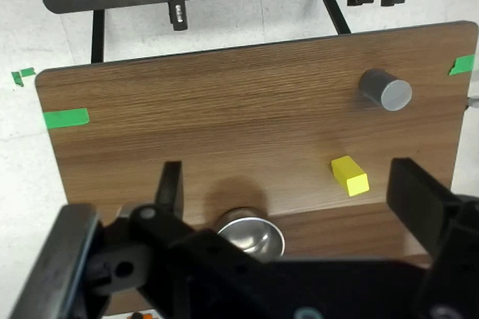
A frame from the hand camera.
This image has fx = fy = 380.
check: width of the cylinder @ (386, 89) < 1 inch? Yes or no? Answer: no
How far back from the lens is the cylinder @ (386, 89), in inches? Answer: It's about 20.4 inches away.
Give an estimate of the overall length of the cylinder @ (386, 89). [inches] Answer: About 2.9 inches, I think.
